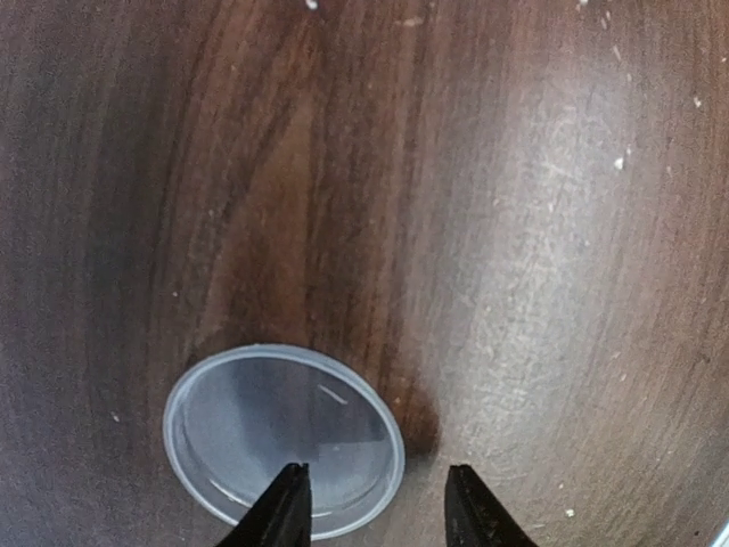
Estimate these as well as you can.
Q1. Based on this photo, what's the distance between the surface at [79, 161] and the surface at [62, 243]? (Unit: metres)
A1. 0.024 metres

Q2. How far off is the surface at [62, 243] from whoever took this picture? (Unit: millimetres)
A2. 85 millimetres

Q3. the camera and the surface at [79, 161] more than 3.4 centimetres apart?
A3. Yes

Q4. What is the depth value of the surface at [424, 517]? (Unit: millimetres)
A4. 109 millimetres

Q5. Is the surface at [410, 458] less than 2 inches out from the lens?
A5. No

